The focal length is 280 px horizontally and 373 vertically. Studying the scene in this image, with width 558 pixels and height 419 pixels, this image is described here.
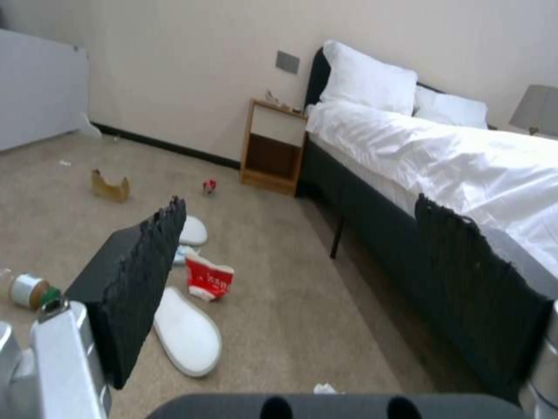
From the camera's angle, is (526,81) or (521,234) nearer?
(521,234)

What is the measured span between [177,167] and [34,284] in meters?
1.251

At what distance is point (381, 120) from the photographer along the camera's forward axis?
3.678 ft

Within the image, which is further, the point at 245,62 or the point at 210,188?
the point at 245,62

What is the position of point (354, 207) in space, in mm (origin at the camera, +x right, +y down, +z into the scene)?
(335, -9, 1276)

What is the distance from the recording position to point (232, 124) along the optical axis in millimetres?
2189

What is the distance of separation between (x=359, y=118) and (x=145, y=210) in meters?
1.011

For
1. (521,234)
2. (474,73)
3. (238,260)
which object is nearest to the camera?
(521,234)

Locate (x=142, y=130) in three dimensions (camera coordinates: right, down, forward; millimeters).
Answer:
(-1021, -443, 2098)

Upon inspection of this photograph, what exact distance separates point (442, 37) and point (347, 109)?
1396 mm

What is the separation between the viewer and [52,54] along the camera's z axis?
5.115 ft

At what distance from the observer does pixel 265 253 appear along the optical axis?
1245 millimetres

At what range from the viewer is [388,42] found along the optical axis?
2.226 metres

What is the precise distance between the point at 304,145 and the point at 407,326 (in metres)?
1.181

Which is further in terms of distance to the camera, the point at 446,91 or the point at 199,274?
the point at 446,91

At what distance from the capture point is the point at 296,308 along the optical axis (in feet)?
3.206

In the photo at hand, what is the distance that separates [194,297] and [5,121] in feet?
3.931

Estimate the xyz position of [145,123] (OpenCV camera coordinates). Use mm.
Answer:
(-992, -483, 2090)

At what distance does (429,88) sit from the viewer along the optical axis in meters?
2.334

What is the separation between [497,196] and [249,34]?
1889mm

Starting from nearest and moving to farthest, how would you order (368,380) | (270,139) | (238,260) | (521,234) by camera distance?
(521,234) < (368,380) < (238,260) < (270,139)

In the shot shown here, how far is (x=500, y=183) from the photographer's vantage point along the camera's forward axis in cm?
58.8

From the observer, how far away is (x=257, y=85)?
2.157 m
